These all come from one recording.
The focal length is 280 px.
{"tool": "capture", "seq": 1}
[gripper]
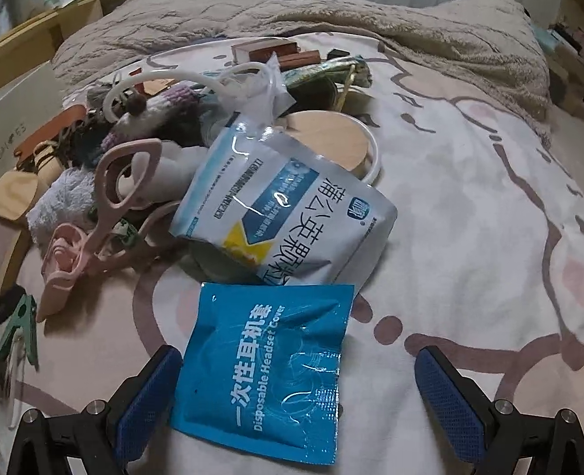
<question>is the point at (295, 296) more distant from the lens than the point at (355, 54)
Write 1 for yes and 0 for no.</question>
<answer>0</answer>
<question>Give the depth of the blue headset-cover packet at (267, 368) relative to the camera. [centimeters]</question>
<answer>8.2</answer>
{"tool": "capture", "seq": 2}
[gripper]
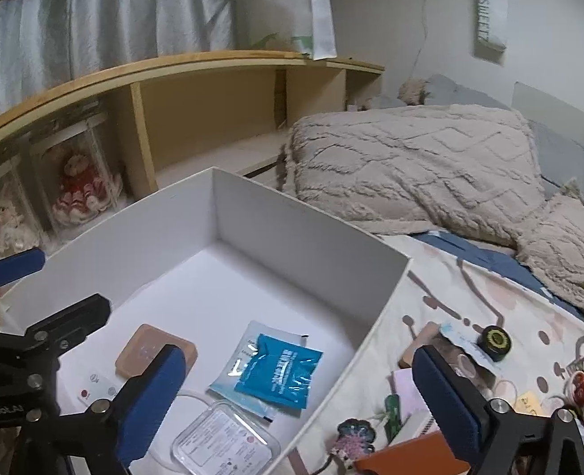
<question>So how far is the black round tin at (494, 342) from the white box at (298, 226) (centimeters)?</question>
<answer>28.1</answer>
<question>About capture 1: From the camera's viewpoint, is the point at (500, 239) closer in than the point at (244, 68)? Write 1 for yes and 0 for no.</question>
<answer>1</answer>
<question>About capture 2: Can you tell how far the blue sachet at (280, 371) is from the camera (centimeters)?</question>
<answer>22.7</answer>
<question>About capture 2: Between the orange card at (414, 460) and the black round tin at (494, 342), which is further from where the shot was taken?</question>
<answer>black round tin</answer>
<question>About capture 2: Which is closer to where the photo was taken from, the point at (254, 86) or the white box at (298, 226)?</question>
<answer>white box at (298, 226)</answer>
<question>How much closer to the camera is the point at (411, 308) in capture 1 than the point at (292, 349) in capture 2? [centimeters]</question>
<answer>13.8</answer>
